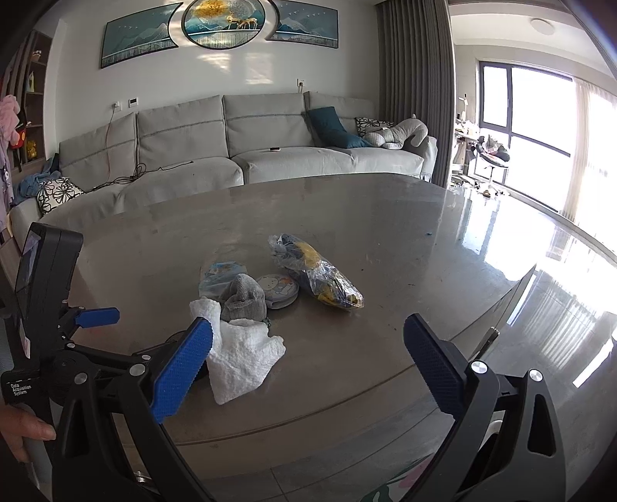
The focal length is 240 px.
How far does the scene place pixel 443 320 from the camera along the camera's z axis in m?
0.23

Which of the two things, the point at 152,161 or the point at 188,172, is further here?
the point at 152,161

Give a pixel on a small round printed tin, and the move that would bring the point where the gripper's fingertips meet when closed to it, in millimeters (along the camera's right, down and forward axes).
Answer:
(278, 290), offset (-34, 3, 128)

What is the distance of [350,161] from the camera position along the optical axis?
4.854 feet

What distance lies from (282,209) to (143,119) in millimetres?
1743

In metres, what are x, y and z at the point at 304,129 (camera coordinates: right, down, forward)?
(-0.032, -1.061, 1.824)

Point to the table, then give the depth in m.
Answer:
(386, 239), 0.391 m

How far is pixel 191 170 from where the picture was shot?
114.5 centimetres

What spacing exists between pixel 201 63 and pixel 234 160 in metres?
1.13

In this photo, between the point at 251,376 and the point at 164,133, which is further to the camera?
the point at 164,133

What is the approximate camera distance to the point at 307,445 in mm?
134

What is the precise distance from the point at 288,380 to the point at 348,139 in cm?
179.8

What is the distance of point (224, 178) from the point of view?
119.3 cm

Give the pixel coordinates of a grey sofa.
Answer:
(239, 151)

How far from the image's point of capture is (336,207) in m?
0.52

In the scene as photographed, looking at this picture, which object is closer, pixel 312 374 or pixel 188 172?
pixel 312 374

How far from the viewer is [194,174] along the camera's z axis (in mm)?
1133

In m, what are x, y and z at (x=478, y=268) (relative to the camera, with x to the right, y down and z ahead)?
(0.277, 0.023, 0.312)

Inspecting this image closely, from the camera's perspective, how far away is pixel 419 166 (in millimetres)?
1747

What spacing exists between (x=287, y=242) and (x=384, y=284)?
0.439ft
